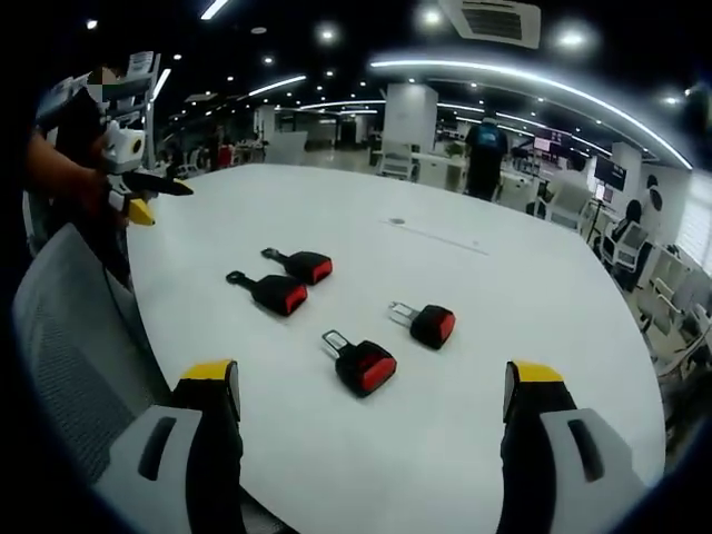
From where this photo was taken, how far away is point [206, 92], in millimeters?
Maybe 3561 millimeters.
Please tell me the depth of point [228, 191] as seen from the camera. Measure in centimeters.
Maybe 93.3 centimeters.
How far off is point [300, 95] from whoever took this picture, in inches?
189.5 inches or so.
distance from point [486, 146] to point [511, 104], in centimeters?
About 331.6 centimeters apart.
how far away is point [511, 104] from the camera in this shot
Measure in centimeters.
Depth: 374.1 centimeters.
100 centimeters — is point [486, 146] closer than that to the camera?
no
